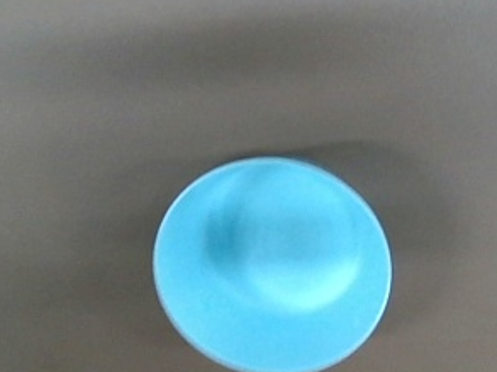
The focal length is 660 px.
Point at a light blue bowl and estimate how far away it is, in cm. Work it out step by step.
Position in the image: (272, 253)
Endpoints: (155, 267), (390, 267)
Size in pixels = 390 - 155 = 235 px
Physical size ≈ 12.2 cm
Depth = focal length * physical size / size in pixels = 660 * 12.2 / 235 = 34.3 cm
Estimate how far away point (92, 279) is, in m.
0.39
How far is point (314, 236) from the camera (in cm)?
37.5
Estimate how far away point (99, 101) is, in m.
0.36
